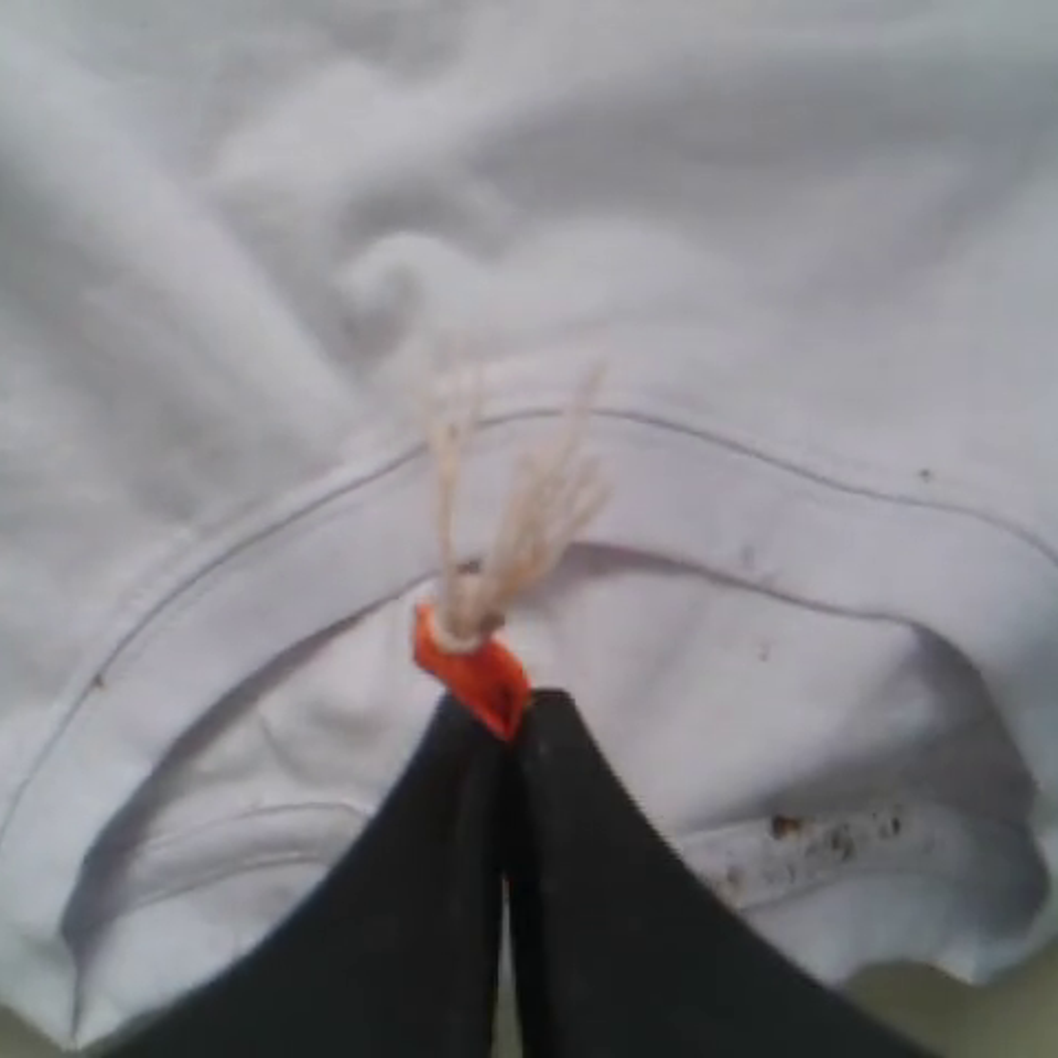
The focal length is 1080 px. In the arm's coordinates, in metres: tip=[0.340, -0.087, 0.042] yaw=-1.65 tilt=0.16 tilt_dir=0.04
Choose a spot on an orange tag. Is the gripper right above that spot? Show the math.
Orange tag: at (488, 682)
Going straight down, the gripper lands at: (517, 606)
Offset right in the image ≈ -0.003 m
Offset up in the image ≈ 0.011 m, after correcting for the viewing angle (in raw pixels, the point is below the landing spot)
Image right, in the arm's axes = (cos(yaw), sin(yaw)) = (cos(-1.65), sin(-1.65)) = (-0.079, -0.997)
Image up, in the arm's axes = (-sin(yaw), cos(yaw)) = (0.997, -0.079)
Move = offset right · image right + offset up · image up = -0.003 · (-0.079, -0.997) + 0.011 · (0.997, -0.079) = (0.011, 0.002) m
New position = tip + move = (0.340, -0.087) + (0.011, 0.002) = (0.351, -0.085) m
Length of the move = √(0.011² + 0.002²) = 0.011 m
Lined up (within 0.02 m)? 0.011 < 0.02, so yes
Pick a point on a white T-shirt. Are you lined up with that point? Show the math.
White T-shirt: at (139, 254)
Going straight down, the gripper lands at: (517, 606)
Offset right in the image ≈ -0.059 m
Offset up in the image ≈ 0.056 m
Image right, in the arm's axes = (cos(yaw), sin(yaw)) = (cos(-1.65), sin(-1.65)) = (-0.079, -0.997)
Image up, in the arm's axes = (-sin(yaw), cos(yaw)) = (0.997, -0.079)
Move = offset right · image right + offset up · image up = -0.059 · (-0.079, -0.997) + 0.056 · (0.997, -0.079) = (0.060, 0.054) m
New position = tip + move = (0.340, -0.087) + (0.060, 0.054) = (0.400, -0.033) m
Length of the move = √(0.060² + 0.054²) = 0.081 m
Lined up (within 0.02 m)? 0.081 ≥ 0.02, so no
